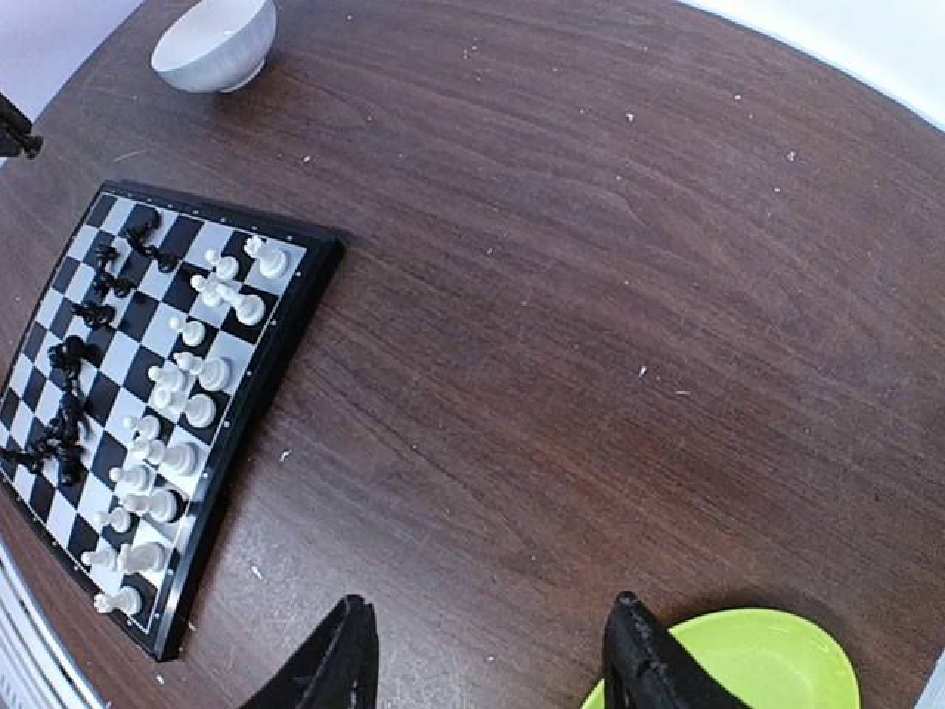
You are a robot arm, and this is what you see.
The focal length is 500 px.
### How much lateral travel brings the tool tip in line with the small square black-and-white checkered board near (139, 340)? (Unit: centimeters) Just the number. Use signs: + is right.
-22.9

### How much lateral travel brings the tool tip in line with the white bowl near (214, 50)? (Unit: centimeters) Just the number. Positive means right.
-20.9

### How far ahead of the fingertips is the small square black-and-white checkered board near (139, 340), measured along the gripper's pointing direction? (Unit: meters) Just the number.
0.197

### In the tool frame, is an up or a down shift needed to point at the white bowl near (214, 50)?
up

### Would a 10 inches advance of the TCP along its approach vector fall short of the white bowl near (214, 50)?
yes

